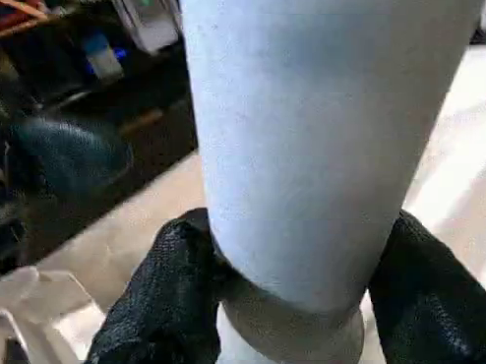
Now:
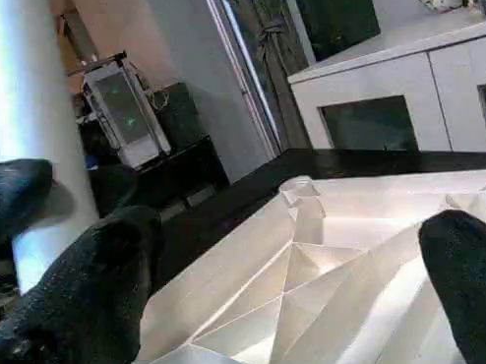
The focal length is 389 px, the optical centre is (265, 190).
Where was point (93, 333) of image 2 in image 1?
on the gripper
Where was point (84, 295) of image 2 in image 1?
on the gripper
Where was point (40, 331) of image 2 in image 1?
on the gripper
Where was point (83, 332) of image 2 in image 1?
on the gripper
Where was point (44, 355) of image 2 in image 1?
on the gripper
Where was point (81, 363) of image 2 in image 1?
on the gripper
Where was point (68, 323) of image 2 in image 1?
on the gripper
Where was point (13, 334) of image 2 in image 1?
on the gripper
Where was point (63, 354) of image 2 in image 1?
on the gripper
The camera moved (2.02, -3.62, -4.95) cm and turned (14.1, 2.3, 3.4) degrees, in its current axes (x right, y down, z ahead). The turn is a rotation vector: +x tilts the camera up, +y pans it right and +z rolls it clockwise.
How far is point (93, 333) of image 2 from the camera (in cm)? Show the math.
Match in image 1: it moves with the camera, so can't triangulate
Estimated depth ≈ 6.5 cm
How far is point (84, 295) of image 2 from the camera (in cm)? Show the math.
Match in image 1: it moves with the camera, so can't triangulate
Estimated depth ≈ 6.5 cm
